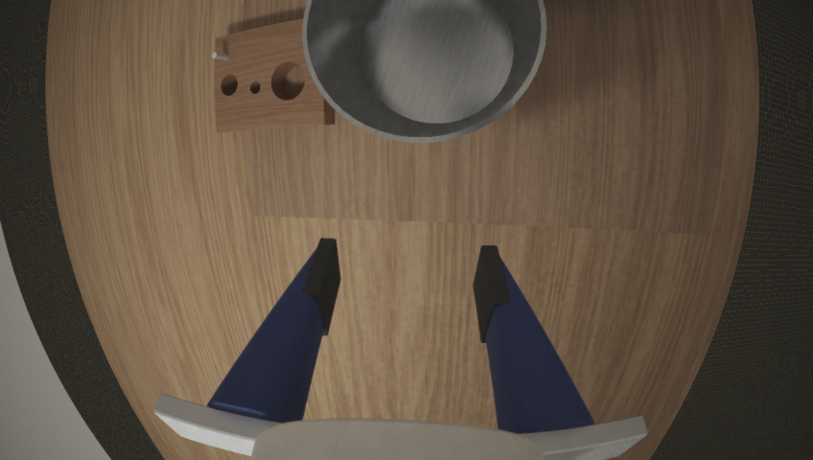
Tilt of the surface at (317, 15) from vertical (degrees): 2°
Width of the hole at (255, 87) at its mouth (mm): 8 mm
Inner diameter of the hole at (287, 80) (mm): 25 mm
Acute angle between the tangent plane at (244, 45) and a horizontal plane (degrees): 0°
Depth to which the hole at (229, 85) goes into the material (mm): 15 mm
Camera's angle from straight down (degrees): 21°
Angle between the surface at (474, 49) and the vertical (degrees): 90°
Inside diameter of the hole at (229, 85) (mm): 15 mm
